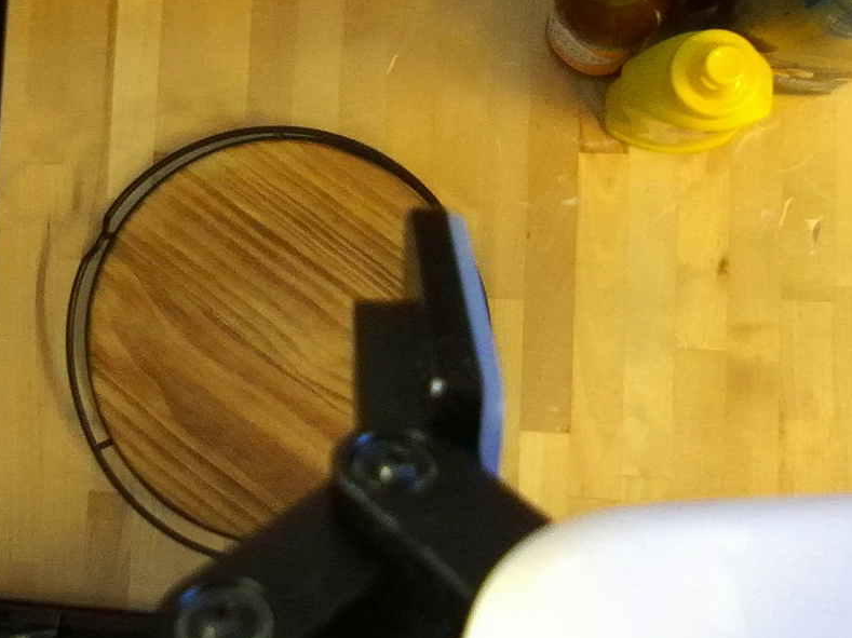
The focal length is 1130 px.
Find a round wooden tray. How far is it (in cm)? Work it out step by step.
Pixel: (252, 239)
Edges: (147, 517), (301, 129)
Size in pixels = √((301 − 147)² + (517 − 129)²) = 417 px
True size ≈ 24.0 cm
Distance = focal length × true size ÷ size in pixels = 1130 × 24.0 ÷ 417 = 65.0 cm
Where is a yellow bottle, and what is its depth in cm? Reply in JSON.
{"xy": [691, 93], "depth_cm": 51.7}
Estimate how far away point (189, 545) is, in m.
0.650
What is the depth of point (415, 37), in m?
0.676
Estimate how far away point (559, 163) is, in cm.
65.8
